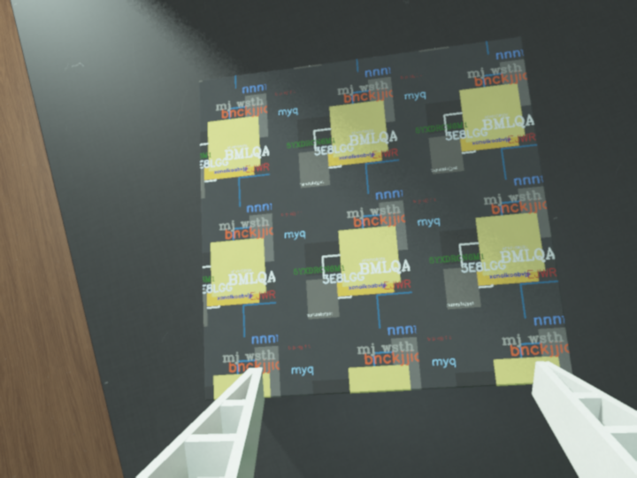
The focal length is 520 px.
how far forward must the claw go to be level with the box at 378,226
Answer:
Roughly 156mm.
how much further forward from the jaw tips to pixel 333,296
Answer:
Approx. 140mm.
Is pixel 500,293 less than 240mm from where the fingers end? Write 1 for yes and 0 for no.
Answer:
1
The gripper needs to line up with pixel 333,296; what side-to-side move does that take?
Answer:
From here, 15mm left.
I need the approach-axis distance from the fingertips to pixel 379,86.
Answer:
198mm or so.
